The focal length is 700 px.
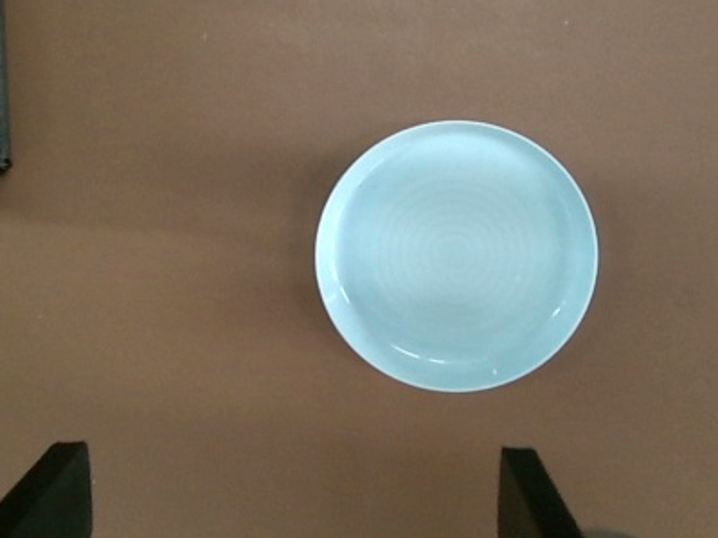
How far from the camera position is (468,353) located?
0.491 metres

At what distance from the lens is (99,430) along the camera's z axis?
544 mm

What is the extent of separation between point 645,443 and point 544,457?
0.070 m

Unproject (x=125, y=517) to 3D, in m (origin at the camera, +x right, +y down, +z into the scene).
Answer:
(-0.185, 0.195, 0.563)

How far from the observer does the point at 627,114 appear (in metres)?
0.442

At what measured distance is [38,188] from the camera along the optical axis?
0.495 meters

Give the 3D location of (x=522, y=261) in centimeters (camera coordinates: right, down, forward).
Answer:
(11.0, -0.6, 47.2)

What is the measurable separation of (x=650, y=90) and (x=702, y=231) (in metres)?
0.099

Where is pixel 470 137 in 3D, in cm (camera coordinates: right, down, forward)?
(7.2, -8.6, 44.9)

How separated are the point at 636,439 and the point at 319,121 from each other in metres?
0.314

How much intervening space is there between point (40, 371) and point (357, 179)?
290 mm

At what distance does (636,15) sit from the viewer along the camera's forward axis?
0.424 metres

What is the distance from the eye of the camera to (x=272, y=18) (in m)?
0.446

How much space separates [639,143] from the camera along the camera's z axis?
446 mm

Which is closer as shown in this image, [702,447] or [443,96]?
[443,96]

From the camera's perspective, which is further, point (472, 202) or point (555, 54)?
point (472, 202)

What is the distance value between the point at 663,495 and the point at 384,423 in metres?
0.204

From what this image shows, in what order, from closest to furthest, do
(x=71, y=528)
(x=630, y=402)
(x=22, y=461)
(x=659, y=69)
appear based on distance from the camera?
(x=71, y=528) < (x=659, y=69) < (x=630, y=402) < (x=22, y=461)

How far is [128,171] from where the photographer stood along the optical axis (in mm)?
485

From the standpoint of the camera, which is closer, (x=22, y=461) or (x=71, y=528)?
(x=71, y=528)

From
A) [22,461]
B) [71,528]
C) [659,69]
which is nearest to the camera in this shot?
[71,528]

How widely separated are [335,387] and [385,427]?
47 millimetres

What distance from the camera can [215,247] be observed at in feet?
1.621
